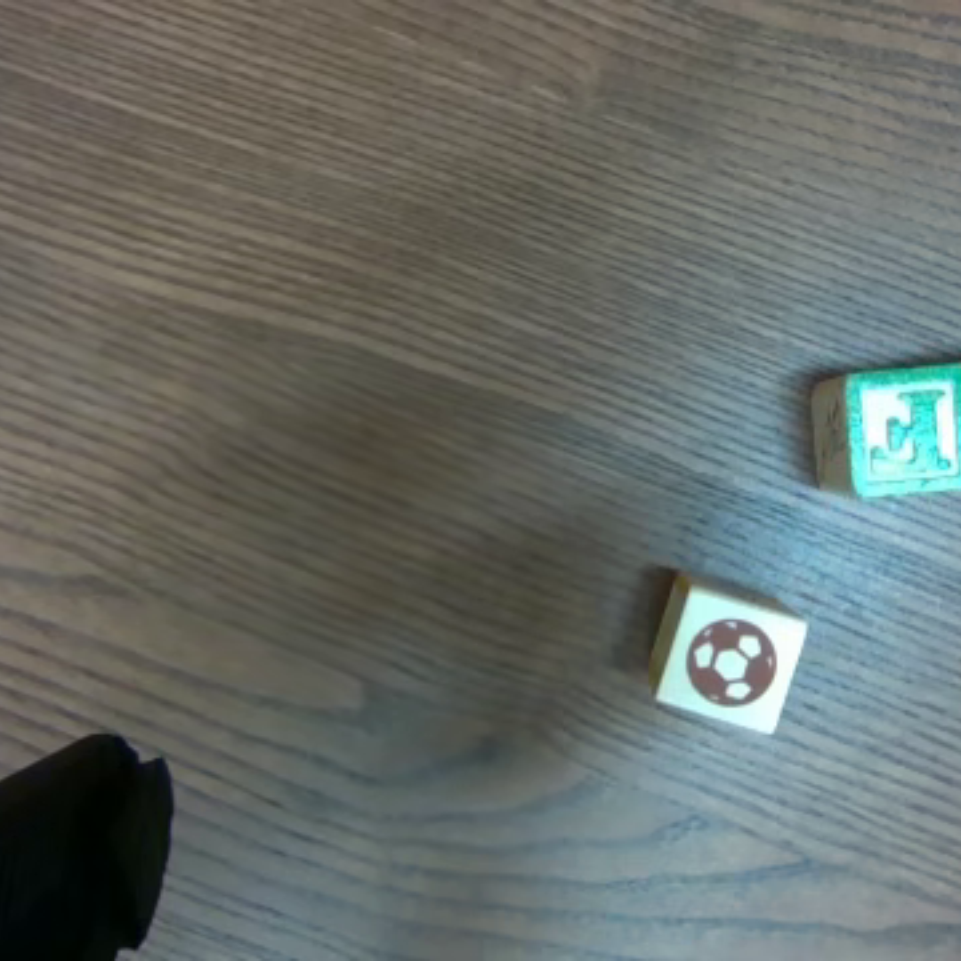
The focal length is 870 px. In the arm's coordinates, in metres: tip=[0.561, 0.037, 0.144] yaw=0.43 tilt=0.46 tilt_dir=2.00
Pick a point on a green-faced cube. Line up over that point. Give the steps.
Green-faced cube: pixel (892, 415)
Going straight down, the gripper lands at: (560, 603)
Gap right in the image ≈ 0.080 m
Gap up in the image ≈ 0.051 m
Image right, in the arm's axes = (cos(yaw), sin(yaw)) = (cos(0.43), sin(0.43)) = (0.909, 0.417)
Image up, in the arm's axes = (-sin(yaw), cos(yaw)) = (-0.417, 0.909)
Move = gap right × image right + gap up × image up = 0.080 × (0.909, 0.417) + 0.051 × (-0.417, 0.909) = (0.051, 0.080) m
Target = tip + move = (0.561, 0.037) + (0.051, 0.080) = (0.612, 0.117) m
Distance to move = √(0.051² + 0.080²) = 0.095 m
Already lined up (within 0.02 m)? 0.095 ≥ 0.02, so no
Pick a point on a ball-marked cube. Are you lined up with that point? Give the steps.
Ball-marked cube: pixel (732, 636)
Going straight down, the gripper lands at: (560, 603)
Gap right in the image ≈ 0.042 m
Gap up in the image ≈ -0.003 m
Image right, in the arm's axes = (cos(yaw), sin(yaw)) = (cos(0.43), sin(0.43)) = (0.909, 0.417)
Image up, in the arm's axes = (-sin(yaw), cos(yaw)) = (-0.417, 0.909)
Move = gap right × image right + gap up × image up = 0.042 × (0.909, 0.417) + (-0.003) × (-0.417, 0.909) = (0.039, 0.015) m
Target = tip + move = (0.561, 0.037) + (0.039, 0.015) = (0.600, 0.052) m
Distance to move = √(0.039² + 0.015²) = 0.042 m
Lined up (within 0.02 m)? 0.042 ≥ 0.02, so no
